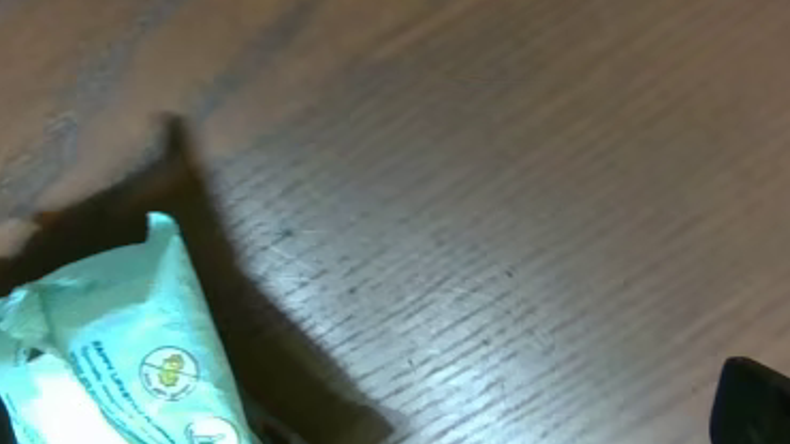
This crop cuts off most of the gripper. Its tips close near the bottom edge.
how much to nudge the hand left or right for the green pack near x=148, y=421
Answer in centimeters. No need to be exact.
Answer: 4 cm left
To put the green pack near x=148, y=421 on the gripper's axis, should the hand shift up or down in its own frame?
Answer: down
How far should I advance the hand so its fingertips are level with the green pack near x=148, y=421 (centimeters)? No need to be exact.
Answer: 5 cm
